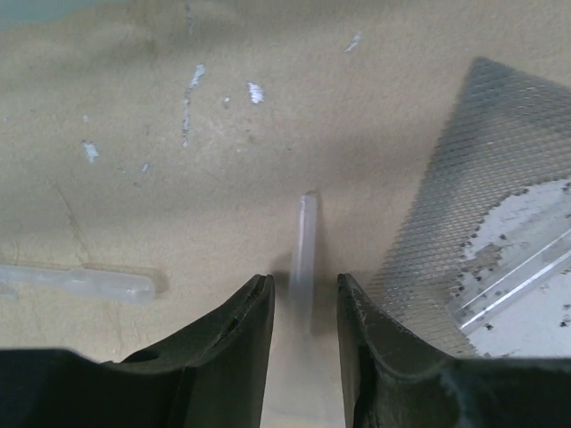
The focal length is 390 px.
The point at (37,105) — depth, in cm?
Approx. 15.6 cm.
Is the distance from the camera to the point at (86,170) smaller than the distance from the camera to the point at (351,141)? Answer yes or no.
No.
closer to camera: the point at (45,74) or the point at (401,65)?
The point at (401,65).
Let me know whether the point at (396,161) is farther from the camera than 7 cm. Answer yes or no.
Yes.
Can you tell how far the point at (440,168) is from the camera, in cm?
Approx. 12.9 cm.
